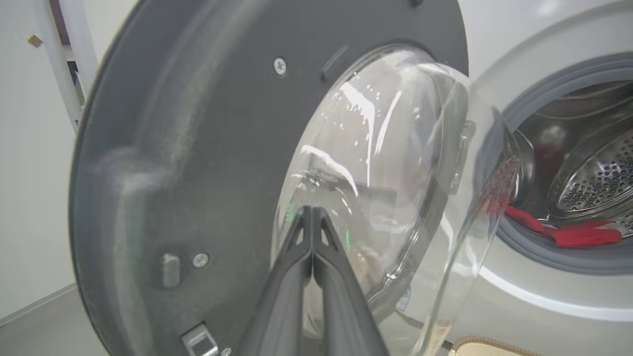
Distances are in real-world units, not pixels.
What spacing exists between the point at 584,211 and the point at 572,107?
0.175 meters

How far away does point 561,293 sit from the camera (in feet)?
1.252

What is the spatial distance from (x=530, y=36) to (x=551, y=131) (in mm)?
147

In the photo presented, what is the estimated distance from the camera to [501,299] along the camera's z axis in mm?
429

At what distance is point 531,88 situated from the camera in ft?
1.058

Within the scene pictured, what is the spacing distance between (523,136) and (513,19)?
0.175m

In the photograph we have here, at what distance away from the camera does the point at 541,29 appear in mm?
295

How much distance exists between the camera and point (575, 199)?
0.373 meters

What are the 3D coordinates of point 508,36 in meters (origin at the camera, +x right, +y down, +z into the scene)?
(0.257, -0.183, 0.312)

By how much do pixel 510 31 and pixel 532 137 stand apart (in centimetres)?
16.5

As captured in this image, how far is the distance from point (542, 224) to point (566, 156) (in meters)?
0.126

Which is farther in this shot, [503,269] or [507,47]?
[503,269]

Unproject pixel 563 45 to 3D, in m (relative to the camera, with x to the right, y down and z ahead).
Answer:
(0.315, -0.164, 0.290)

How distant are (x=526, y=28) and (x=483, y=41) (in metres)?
0.050

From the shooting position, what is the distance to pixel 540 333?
1.338 feet

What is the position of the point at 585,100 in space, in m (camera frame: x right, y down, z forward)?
(0.376, -0.102, 0.319)

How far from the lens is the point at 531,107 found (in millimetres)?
331

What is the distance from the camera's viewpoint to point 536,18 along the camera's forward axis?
0.291m

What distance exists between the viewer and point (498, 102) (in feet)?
1.146

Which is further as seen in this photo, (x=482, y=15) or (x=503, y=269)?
(x=503, y=269)
